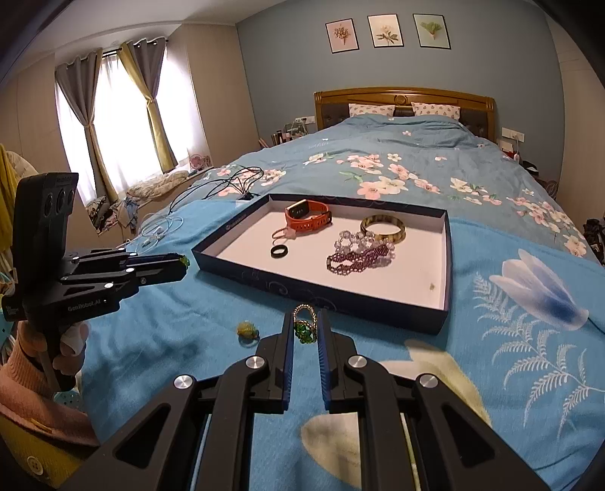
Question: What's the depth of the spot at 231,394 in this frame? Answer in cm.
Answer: 6.1 cm, roughly.

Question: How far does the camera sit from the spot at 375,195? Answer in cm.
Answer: About 52.6 cm.

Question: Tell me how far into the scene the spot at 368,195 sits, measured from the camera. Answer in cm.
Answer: Around 53.1 cm.

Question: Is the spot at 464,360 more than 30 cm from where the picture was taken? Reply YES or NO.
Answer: NO

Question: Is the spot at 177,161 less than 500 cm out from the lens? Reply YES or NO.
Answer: YES

